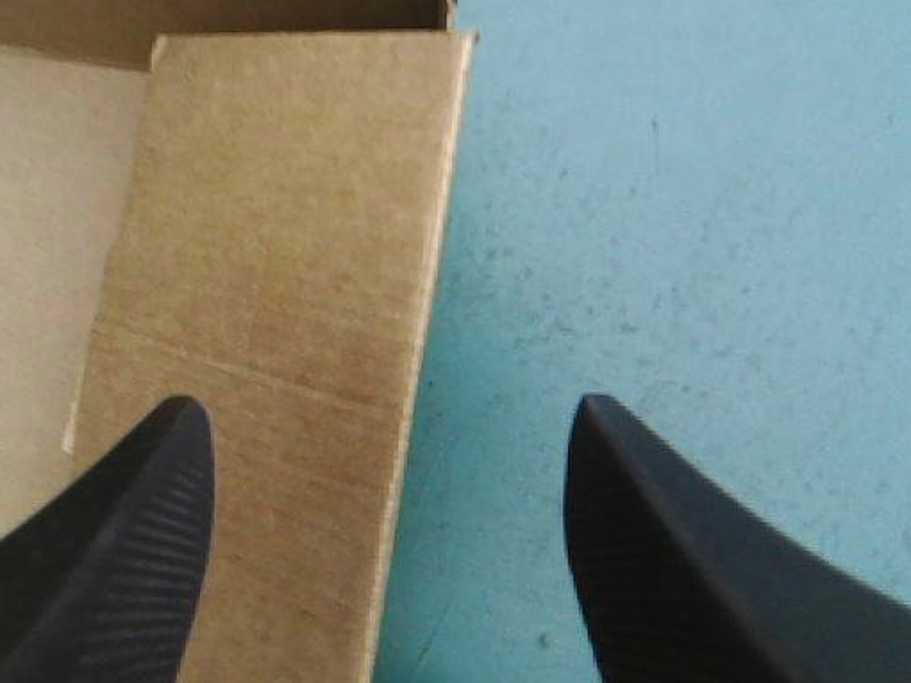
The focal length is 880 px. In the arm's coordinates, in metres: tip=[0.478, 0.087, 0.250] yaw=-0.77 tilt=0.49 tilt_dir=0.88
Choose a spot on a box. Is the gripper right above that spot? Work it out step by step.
Box: pixel (27, 138)
Where the gripper would land: (390, 419)
Gap right in the image ≈ -0.127 m
Gap up in the image ≈ 0.082 m
Image right, in the arm's axes = (cos(yaw), sin(yaw)) = (cos(-0.77), sin(-0.77)) = (0.718, -0.696)
Image up, in the arm's axes = (-sin(yaw), cos(yaw)) = (0.696, 0.718)
Move = gap right * image right + gap up * image up = -0.127 * (0.718, -0.696) + 0.082 * (0.696, 0.718) = (-0.034, 0.147) m
Goal = tip + move = (0.478, 0.087) + (-0.034, 0.147) = (0.444, 0.234) m
Length of the move = sqrt((-0.034)^2 + 0.147^2) = 0.151 m
Lined up (within 0.02 m)? 0.151 >= 0.02, so no
